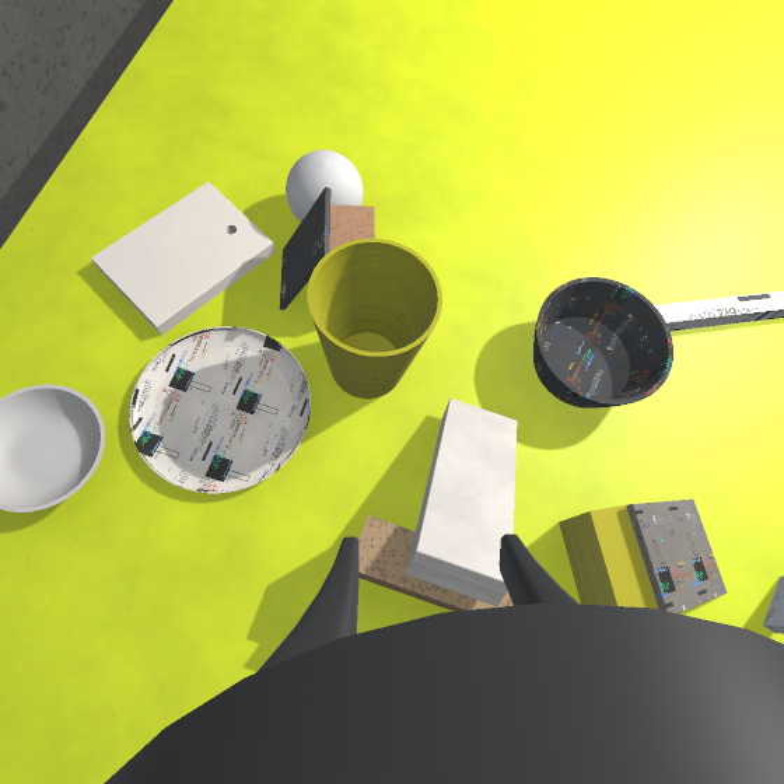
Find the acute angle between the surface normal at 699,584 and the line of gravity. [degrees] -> 36
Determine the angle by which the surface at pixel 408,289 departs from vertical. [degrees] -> 7
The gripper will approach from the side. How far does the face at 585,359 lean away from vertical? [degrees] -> 90
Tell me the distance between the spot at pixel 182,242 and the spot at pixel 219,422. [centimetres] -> 16.1
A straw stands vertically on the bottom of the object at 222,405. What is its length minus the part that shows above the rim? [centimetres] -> 0.8
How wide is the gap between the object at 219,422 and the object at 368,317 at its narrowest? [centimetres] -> 2.0
